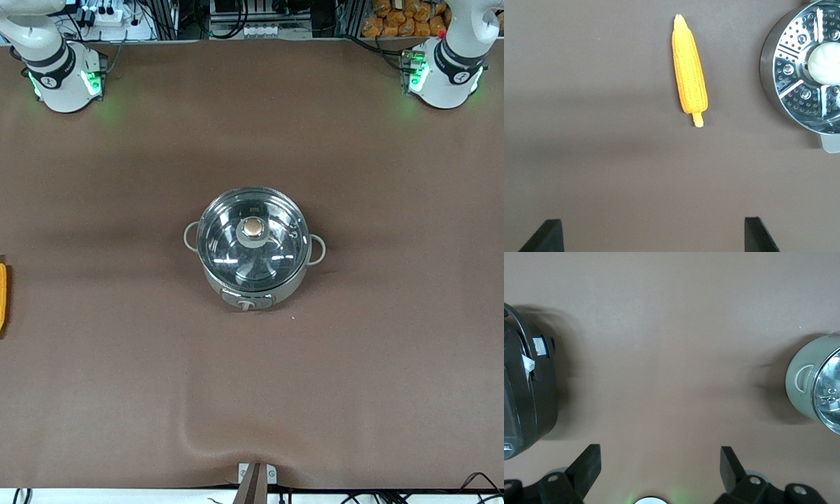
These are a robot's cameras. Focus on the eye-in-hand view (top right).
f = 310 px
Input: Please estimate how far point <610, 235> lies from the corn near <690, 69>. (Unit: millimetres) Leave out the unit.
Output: 379
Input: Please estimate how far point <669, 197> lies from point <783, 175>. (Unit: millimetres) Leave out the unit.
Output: 232
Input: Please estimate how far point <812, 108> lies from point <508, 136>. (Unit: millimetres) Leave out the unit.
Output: 583
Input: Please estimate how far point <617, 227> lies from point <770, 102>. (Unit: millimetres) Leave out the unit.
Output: 398
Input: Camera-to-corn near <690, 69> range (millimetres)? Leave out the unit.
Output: 539
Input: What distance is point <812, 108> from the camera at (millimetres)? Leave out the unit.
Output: 565
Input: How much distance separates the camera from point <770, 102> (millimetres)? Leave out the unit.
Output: 575
